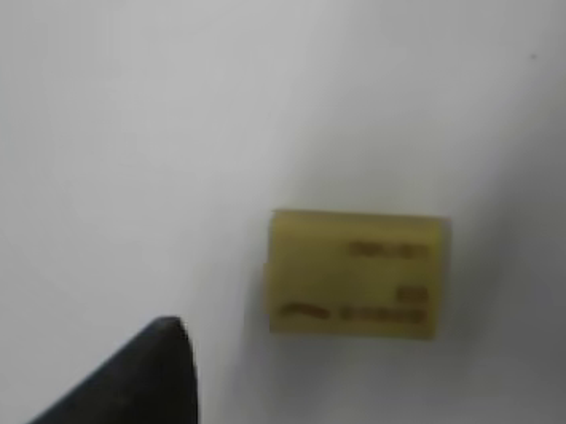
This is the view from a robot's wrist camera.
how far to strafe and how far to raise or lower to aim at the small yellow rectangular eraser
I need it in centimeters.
About 0.6 cm left and 0.4 cm up.
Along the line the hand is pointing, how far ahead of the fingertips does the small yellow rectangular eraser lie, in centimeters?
Around 2.4 cm to go.
